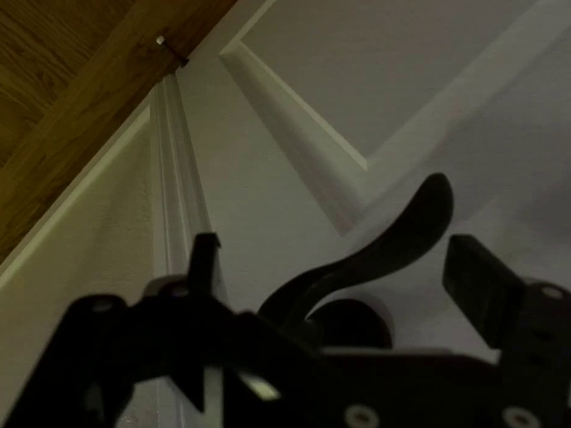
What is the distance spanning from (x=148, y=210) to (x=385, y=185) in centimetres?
38.8

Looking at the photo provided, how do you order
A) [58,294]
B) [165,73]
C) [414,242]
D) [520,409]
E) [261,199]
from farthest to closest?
1. [165,73]
2. [58,294]
3. [261,199]
4. [414,242]
5. [520,409]

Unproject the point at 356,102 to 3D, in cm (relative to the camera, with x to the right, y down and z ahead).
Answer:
(6.1, -9.7, 39.6)

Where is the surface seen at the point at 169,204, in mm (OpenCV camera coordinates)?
(-140, -12, 529)

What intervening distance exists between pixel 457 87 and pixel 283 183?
15.8 cm

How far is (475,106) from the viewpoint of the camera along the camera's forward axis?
0.298 m

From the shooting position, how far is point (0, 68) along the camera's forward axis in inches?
36.31

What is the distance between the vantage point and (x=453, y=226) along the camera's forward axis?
0.841ft

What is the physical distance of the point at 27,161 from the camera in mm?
1031

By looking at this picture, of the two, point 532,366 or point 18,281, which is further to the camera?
point 18,281

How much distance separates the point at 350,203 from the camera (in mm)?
324

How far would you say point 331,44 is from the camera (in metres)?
0.507

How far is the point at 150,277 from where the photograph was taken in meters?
0.474

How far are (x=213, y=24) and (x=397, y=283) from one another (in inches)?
35.79

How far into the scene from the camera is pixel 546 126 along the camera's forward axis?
0.255m

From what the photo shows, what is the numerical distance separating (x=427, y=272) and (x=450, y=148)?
0.090 m

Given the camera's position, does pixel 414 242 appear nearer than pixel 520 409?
No

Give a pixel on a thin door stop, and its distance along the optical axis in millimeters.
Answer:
(173, 51), 970 millimeters
